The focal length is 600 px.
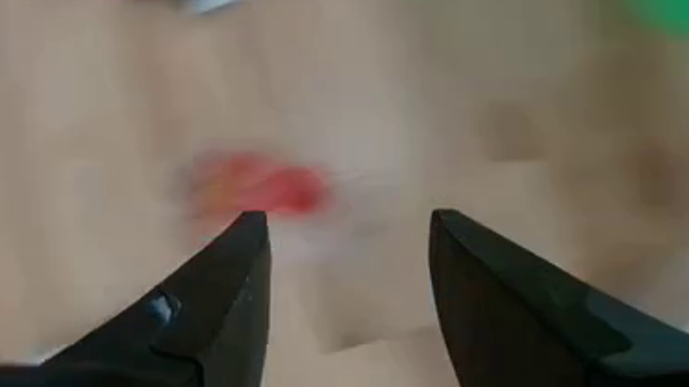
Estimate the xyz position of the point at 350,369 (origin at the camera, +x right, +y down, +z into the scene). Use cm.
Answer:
(0.2, 6.2, 22.0)

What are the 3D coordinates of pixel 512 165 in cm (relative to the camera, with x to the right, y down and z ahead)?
(5.6, -1.0, 20.7)

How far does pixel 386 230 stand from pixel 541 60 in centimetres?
7.8

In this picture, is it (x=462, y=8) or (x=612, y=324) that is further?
(x=462, y=8)

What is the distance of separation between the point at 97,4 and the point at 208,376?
8.47 inches

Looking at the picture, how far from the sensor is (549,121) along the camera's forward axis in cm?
20.4

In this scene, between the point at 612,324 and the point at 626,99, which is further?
the point at 626,99

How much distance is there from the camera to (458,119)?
0.210 m

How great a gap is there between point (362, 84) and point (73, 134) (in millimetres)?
120

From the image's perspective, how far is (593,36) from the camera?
200 mm

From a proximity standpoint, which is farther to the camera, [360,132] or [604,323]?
[360,132]

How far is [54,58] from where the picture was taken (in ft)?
0.785

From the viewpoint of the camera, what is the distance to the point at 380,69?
0.214 m

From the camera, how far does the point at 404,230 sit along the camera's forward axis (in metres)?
0.214

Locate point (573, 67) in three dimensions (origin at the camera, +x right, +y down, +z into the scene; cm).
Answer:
(7.6, -4.2, 20.2)

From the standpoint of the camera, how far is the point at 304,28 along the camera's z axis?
21.9 centimetres

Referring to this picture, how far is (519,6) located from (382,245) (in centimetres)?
9.4

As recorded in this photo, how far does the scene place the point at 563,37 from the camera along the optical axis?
20.2 cm

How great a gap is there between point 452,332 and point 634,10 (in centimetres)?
15.0

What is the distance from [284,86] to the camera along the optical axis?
0.221 metres

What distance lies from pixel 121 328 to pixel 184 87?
0.579 ft
